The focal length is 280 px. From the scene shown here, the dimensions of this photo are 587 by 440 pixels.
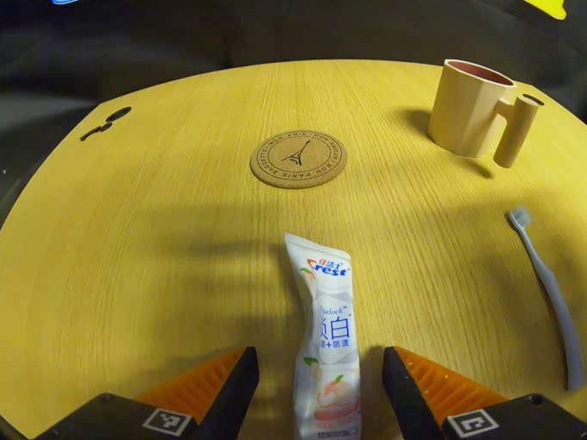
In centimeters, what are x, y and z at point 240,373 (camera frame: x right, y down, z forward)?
(-2.7, 8.0, 11.0)

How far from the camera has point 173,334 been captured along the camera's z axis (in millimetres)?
159

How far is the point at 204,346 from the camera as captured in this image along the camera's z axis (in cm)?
15.2

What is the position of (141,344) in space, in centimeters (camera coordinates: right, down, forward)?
(-11.0, 9.6, 15.4)

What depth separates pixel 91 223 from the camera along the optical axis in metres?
0.235

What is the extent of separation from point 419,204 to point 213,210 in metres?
0.171

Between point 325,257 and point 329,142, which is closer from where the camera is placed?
point 325,257

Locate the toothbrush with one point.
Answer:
[567, 332]

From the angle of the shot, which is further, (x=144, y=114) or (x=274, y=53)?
(x=274, y=53)

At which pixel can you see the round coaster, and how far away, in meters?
(298, 159), 0.254 meters

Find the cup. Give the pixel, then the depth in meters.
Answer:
[472,107], 0.202 meters

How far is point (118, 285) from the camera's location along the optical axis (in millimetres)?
187

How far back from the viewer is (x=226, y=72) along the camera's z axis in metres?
0.455

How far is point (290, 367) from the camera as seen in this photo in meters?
0.140

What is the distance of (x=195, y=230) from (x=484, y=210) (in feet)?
0.805

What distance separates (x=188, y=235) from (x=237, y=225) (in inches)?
1.65

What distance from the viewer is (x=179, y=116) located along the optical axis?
13.84 inches

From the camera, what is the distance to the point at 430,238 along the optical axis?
0.614ft

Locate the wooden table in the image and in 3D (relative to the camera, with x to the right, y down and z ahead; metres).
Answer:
[134,264], at (-0.132, 0.039, 0.198)

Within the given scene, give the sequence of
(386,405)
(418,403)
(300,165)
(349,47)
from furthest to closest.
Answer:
(349,47), (300,165), (386,405), (418,403)

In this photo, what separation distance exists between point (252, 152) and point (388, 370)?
0.244 m
